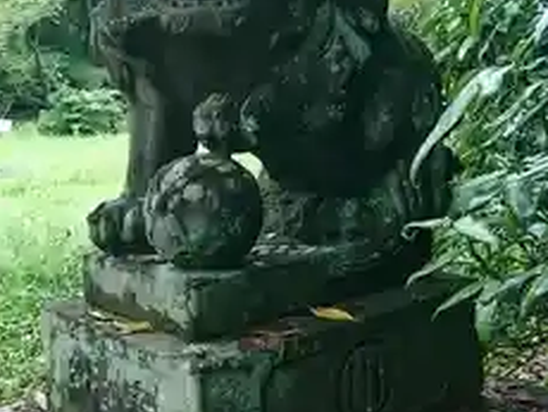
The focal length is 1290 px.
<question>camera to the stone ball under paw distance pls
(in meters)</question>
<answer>Estimated at 2.17 metres.</answer>
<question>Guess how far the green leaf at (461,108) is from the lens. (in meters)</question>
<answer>It's roughly 2.06 metres from the lens.</answer>
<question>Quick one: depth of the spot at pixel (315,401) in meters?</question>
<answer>The depth is 2.25 metres.</answer>
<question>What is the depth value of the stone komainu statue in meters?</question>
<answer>That's 2.31 metres.</answer>
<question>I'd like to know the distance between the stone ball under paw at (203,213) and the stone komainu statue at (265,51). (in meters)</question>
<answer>roughly 0.34 metres</answer>
